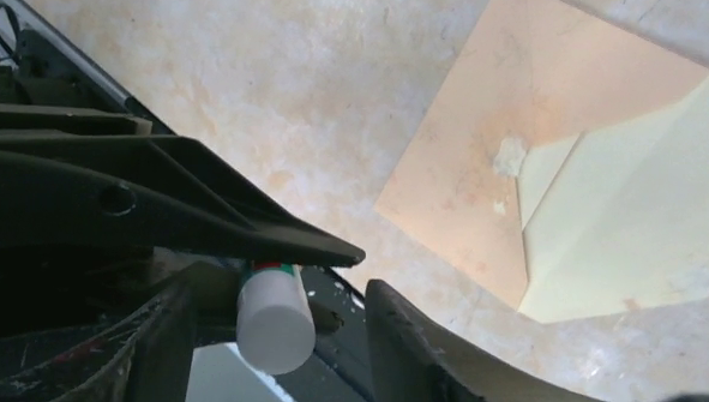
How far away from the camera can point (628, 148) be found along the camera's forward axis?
11.32 inches

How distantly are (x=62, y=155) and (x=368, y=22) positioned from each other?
0.245m

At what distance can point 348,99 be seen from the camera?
0.352 m

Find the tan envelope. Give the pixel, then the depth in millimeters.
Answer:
(494, 129), 314 millimeters

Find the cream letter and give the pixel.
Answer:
[638, 214]

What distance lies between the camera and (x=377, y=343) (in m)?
0.130

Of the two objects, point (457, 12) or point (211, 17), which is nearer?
point (457, 12)

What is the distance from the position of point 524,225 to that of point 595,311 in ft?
0.205

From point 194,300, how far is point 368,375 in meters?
0.280

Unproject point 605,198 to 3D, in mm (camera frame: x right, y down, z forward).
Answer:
(134, -1, 297)

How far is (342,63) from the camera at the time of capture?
348 millimetres

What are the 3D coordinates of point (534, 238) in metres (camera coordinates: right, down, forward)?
(0.104, 0.022, 0.318)

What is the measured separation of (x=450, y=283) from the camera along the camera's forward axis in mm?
348

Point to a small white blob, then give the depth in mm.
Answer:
(508, 156), 314 mm

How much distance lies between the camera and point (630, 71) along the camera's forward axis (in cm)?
28.0

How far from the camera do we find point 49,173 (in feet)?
0.365

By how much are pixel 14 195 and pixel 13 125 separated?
37mm

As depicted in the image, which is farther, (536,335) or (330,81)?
(330,81)

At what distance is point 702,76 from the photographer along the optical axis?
26.8 cm
